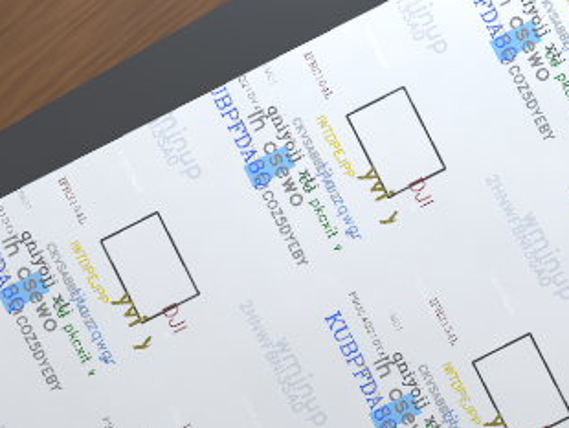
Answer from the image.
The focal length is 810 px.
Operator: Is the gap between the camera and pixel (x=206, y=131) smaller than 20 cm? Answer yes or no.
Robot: No.
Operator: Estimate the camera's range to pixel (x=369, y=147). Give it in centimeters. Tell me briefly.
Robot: Roughly 27.2 cm from the viewpoint.
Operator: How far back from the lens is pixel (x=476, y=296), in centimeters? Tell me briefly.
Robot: Depth: 27.0 cm.
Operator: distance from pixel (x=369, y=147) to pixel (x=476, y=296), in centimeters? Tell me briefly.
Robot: Approximately 6.0 cm.
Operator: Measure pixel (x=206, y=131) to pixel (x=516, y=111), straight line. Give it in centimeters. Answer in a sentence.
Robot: That's roughly 10.3 cm.
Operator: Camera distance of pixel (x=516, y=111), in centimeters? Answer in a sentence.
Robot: It's roughly 27.6 cm from the lens.
